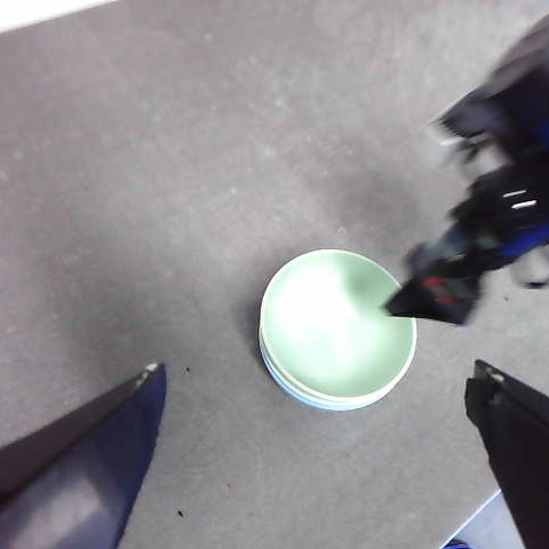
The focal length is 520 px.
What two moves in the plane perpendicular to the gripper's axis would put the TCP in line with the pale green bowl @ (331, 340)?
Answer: 1.3 centimetres to the right, then 17.3 centimetres down
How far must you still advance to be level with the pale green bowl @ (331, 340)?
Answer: 35.2 centimetres
